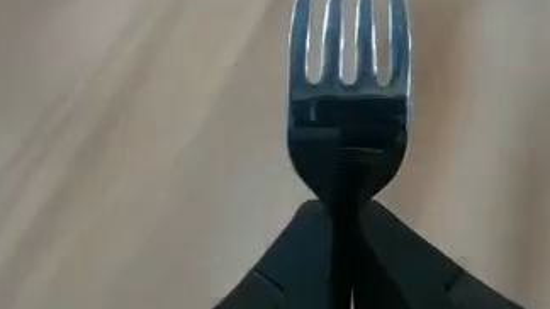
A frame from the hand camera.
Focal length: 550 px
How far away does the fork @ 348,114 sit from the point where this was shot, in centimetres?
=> 10 centimetres
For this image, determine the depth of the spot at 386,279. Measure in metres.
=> 0.08 metres
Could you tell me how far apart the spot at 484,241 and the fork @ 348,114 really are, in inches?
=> 4 inches
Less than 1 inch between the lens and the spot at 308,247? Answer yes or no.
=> No
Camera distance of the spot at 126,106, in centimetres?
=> 18 centimetres
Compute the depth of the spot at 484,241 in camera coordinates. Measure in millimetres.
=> 181 millimetres
